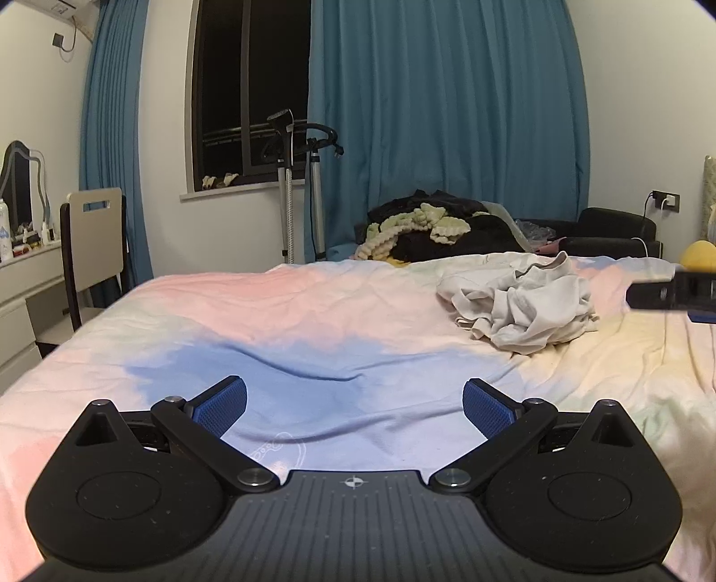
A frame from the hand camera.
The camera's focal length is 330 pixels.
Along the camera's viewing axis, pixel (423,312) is 49 cm out.
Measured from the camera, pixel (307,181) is 142 cm away.
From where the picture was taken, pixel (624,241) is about 103 cm away.
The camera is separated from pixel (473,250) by 120 cm.
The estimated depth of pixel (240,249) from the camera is 172 cm.
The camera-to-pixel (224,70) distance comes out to 150 cm.
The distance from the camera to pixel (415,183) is 165 cm.
